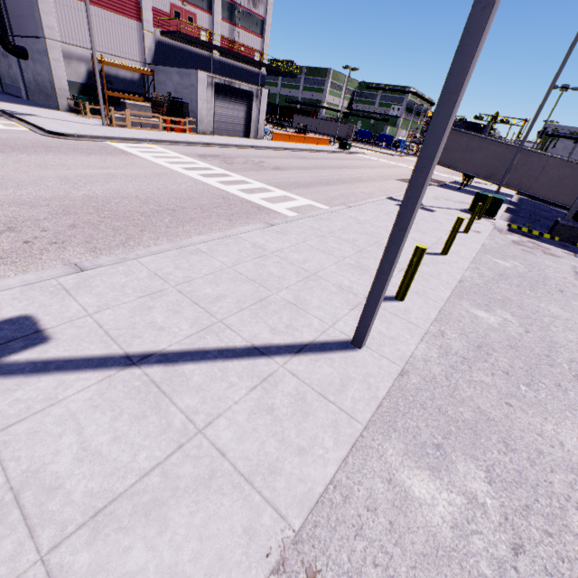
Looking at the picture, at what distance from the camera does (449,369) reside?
459 cm

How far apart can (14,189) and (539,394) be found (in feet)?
43.7

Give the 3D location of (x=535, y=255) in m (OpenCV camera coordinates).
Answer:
(9.51, -1.31, 11.16)

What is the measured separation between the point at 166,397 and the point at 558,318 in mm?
8520

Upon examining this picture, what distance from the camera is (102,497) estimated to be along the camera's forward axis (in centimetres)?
233

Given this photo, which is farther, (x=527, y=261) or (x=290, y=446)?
(x=527, y=261)

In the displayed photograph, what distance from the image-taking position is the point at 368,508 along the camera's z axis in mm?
2715

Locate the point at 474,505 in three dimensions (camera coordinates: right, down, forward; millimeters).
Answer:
(1858, 2165, 2893)

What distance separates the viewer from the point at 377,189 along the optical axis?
19.0m

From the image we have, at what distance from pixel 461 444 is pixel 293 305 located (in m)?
3.05

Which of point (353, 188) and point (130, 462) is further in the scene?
point (353, 188)

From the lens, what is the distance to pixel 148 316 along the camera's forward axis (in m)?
4.28

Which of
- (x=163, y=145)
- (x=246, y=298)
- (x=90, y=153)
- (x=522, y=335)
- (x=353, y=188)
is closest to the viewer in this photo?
(x=246, y=298)

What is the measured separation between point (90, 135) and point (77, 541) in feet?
69.1

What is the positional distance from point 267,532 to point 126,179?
12.5 m

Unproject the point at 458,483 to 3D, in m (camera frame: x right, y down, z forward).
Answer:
(1.79, 2.06, 3.05)

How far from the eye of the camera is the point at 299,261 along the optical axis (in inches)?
267

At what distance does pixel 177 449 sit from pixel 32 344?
2349 mm

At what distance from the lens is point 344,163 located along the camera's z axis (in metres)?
28.7

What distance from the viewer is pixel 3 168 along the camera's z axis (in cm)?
991

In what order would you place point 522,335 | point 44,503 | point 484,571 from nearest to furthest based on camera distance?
point 44,503
point 484,571
point 522,335

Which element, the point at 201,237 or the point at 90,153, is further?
the point at 90,153

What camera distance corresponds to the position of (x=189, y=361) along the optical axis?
3.68 meters
